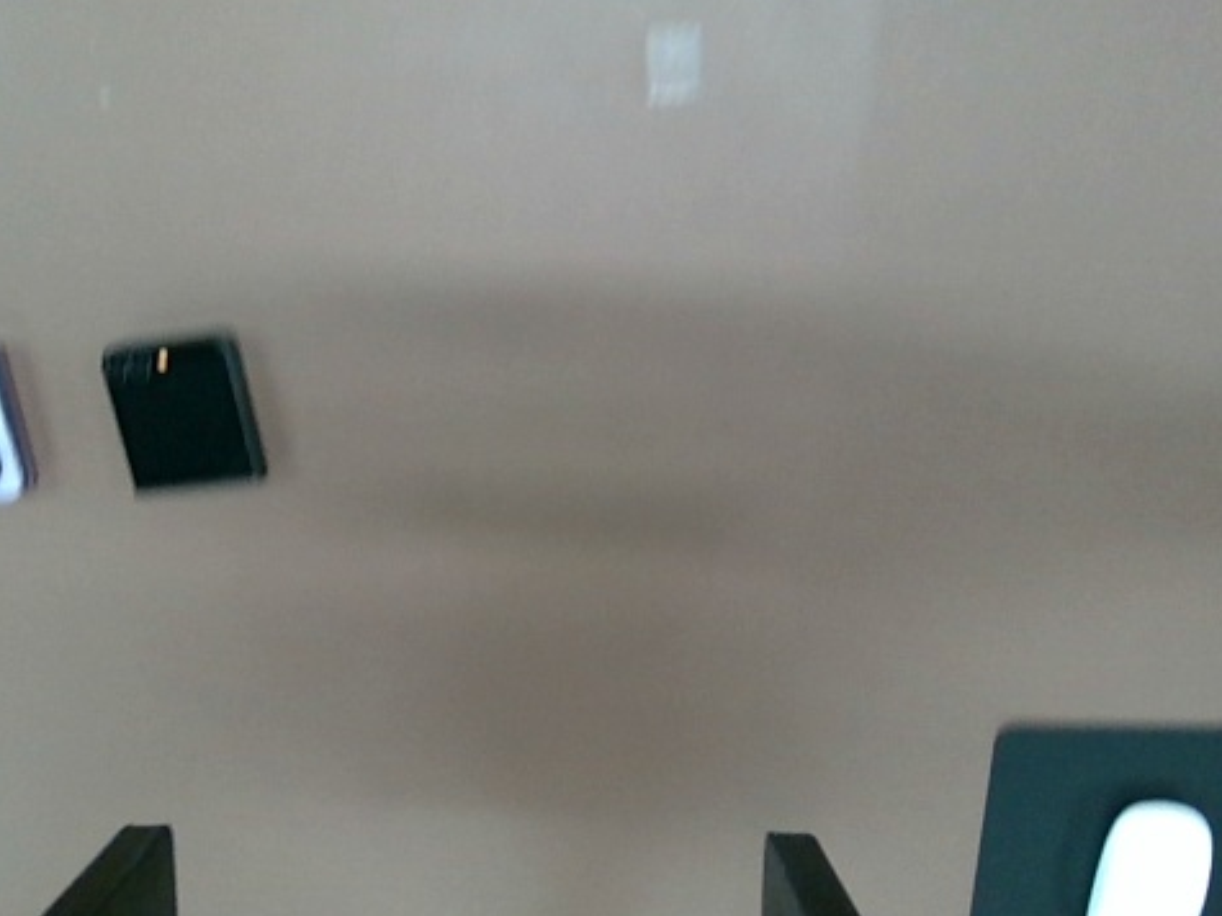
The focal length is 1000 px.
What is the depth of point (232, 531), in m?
0.563
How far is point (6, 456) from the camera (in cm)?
54.3
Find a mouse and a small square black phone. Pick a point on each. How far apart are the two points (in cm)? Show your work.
Mouse: pixel (1148, 901), depth ≈ 57.6 cm
Small square black phone: pixel (181, 400), depth ≈ 52.8 cm
Offset across the image ≈ 61.7 cm
Depth offset = 57.6 − 52.8 = 4.8 cm
Straight-line distance = √(offset across the image² + depth offset²) = √(61.7² + 4.8²) = 61.9 cm
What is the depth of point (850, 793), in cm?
58.9
